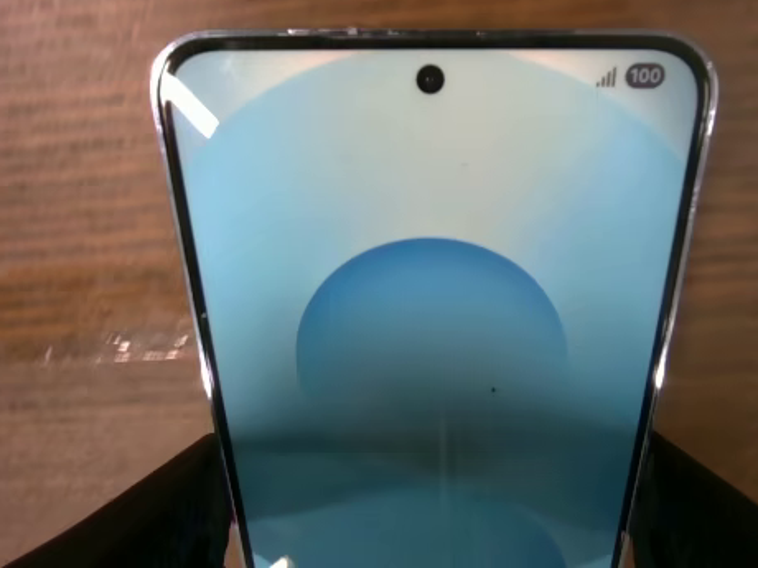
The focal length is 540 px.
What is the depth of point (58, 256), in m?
0.088
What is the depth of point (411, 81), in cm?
6.6
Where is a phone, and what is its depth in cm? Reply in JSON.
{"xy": [435, 180], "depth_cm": 7.0}
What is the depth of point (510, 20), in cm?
7.2
